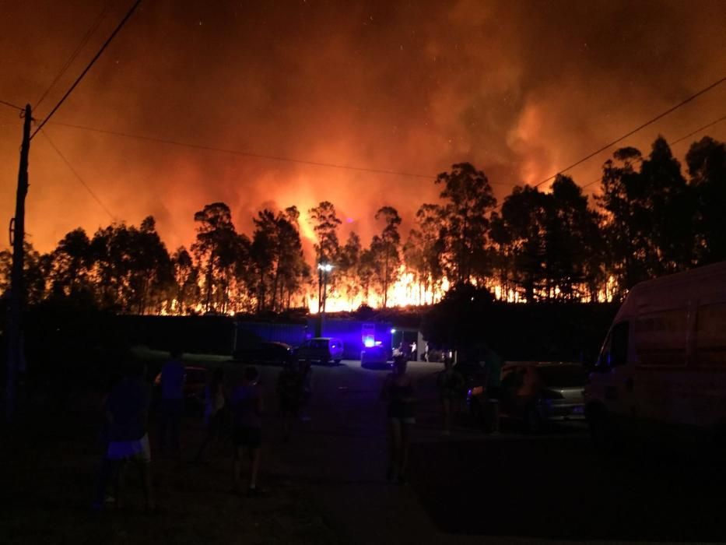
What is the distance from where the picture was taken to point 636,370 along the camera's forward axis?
10000 mm

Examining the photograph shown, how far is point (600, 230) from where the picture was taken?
47906 millimetres

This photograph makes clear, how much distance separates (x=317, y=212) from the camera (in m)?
69.4

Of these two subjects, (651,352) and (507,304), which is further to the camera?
(507,304)

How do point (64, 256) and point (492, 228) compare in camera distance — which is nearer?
point (492, 228)

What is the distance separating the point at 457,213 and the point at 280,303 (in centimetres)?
3067

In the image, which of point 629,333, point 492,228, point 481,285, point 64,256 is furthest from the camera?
point 64,256

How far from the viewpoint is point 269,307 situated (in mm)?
77062

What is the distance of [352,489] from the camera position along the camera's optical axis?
27.1ft

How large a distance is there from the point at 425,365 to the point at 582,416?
1238 inches

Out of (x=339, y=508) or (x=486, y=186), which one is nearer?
(x=339, y=508)

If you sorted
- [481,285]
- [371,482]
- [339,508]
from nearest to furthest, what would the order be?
[339,508], [371,482], [481,285]

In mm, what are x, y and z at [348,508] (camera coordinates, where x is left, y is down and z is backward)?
(161, 2706, -7301)

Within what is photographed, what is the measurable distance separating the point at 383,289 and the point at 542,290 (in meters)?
37.9

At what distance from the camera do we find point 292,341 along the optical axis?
49062 mm

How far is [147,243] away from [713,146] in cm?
6070

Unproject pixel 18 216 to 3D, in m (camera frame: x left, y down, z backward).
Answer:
(7.85, -1.27, -14.47)

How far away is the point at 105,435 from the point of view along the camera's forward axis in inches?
265

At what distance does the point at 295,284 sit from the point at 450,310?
45.0 m

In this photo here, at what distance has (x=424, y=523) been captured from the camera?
6.62 metres

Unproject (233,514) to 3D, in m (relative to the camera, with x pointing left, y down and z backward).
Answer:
(1.36, 2.54, -6.68)

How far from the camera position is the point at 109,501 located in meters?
6.69

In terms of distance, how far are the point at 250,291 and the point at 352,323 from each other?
27.0 metres
